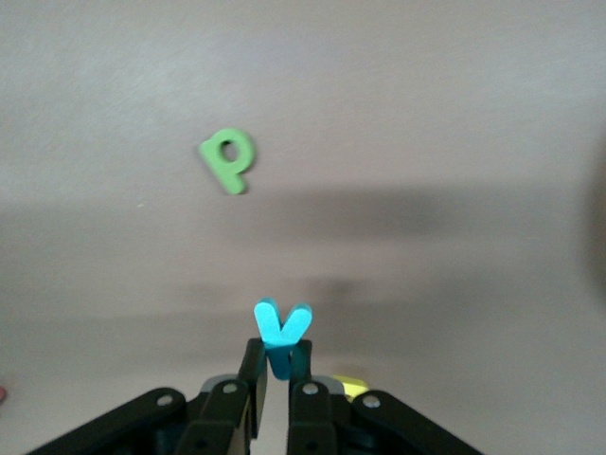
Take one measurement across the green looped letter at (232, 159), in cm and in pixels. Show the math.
Physical size: about 2.5 cm
Opposite edges: (214, 173), (253, 145)
Apparent size = sqrt((253 - 214)^2 + (173 - 145)^2) = 48 px
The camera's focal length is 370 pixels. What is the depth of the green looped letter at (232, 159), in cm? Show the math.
Distance = focal length * physical size / apparent size = 370 * 2.5 / 48 = 19.3 cm
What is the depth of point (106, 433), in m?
0.10
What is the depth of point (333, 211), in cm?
21.1
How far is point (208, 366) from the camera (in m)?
0.23
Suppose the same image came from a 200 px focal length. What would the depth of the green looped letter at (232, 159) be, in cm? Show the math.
Distance = focal length * physical size / apparent size = 200 * 2.5 / 48 = 10.4 cm
